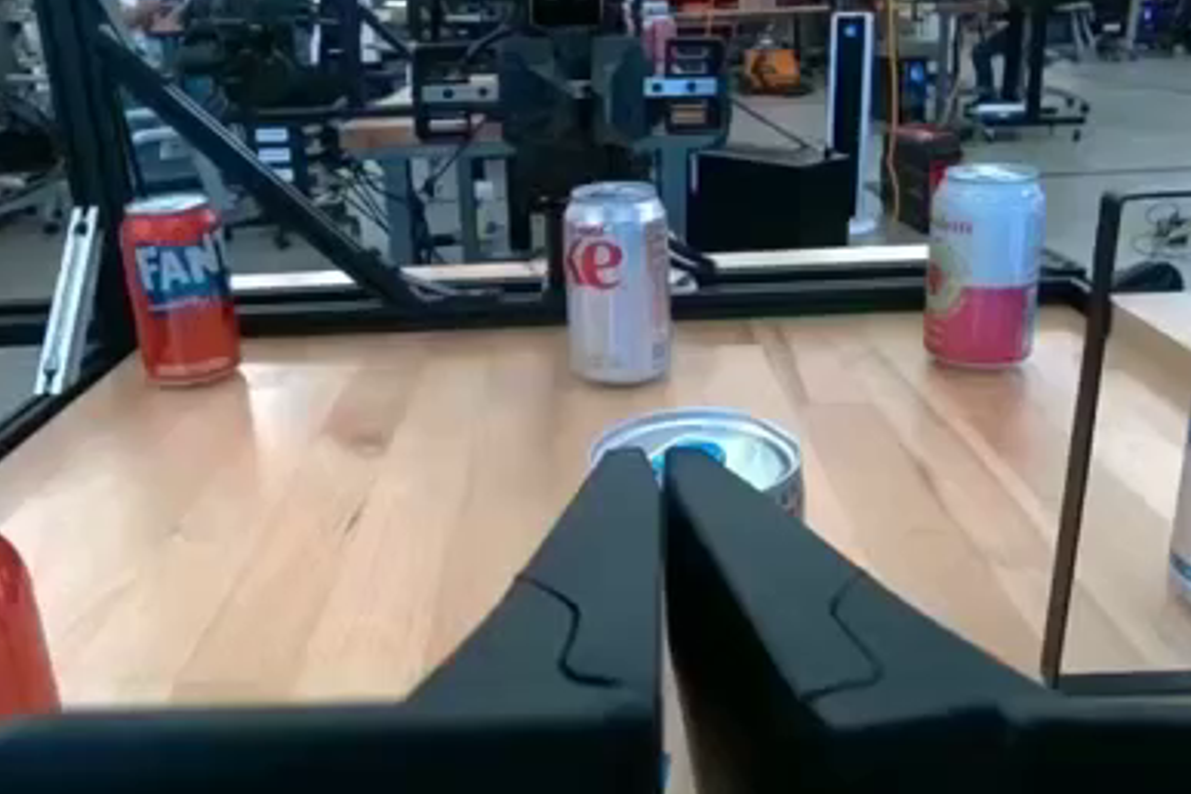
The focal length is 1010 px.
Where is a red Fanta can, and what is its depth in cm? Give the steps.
Pixel: (173, 244)
Edge pixels: (164, 199), (196, 384)
Size in pixels = sqrt((196 - 164)^2 + (384 - 199)^2) = 188 px
Physical size ≈ 12.5 cm
Depth = focal length * physical size / size in pixels = 1010 * 12.5 / 188 = 67.2 cm
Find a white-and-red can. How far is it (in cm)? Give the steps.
Pixel: (989, 213)
Edge pixels: (976, 366), (990, 163)
Size in pixels = sqrt((990 - 976)^2 + (366 - 163)^2) = 203 px
Physical size ≈ 12.5 cm
Depth = focal length * physical size / size in pixels = 1010 * 12.5 / 203 = 62.2 cm
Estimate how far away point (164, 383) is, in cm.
68.2
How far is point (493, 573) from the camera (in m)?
0.442
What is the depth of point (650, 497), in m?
0.093
